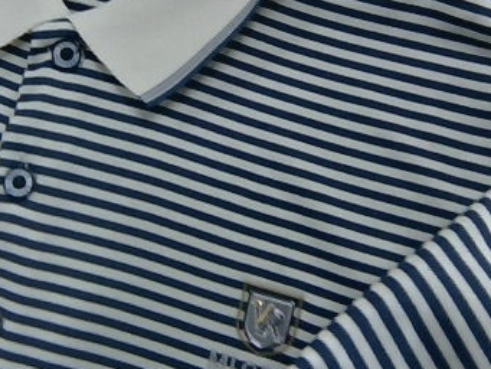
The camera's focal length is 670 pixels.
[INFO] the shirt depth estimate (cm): 24
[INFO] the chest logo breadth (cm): 2
